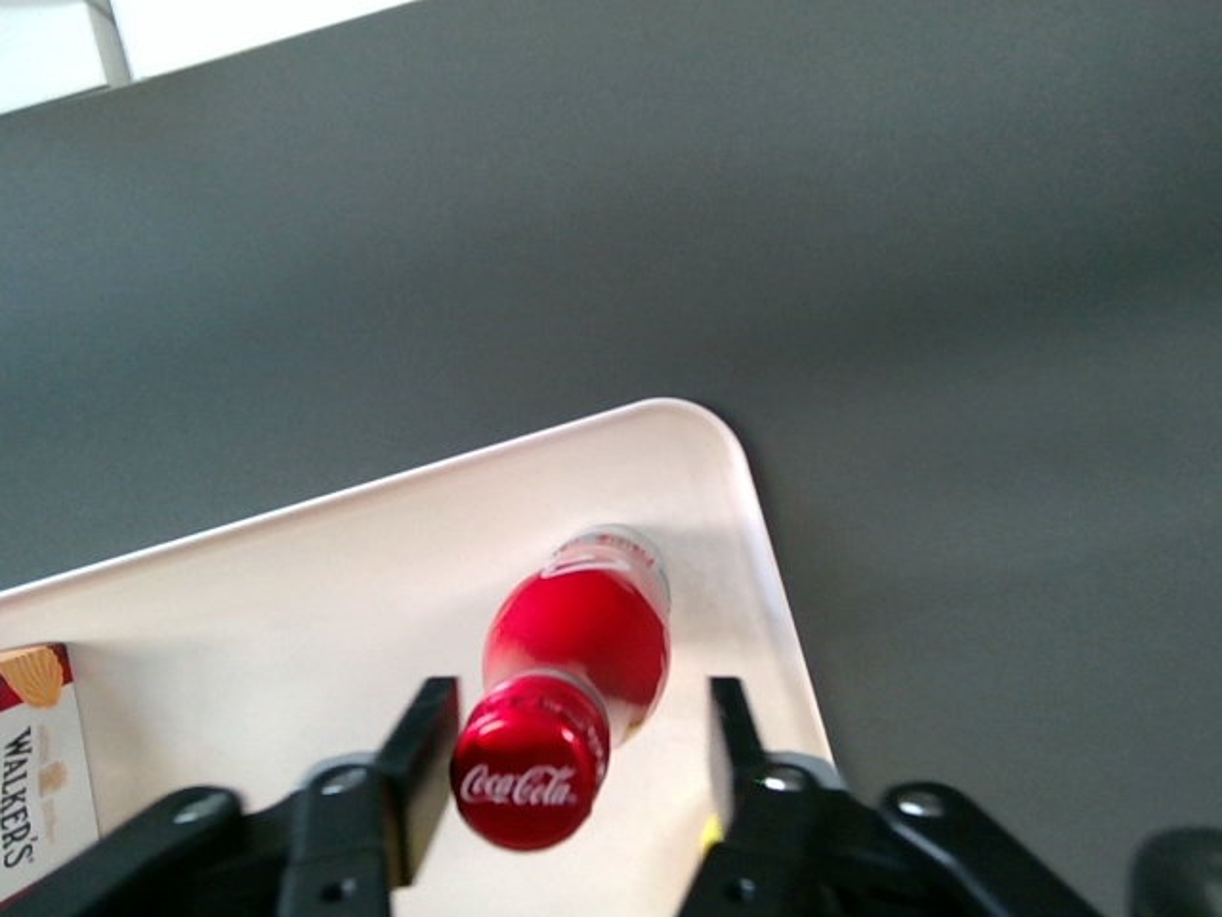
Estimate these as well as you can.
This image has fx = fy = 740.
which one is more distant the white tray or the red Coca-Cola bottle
Probably the white tray.
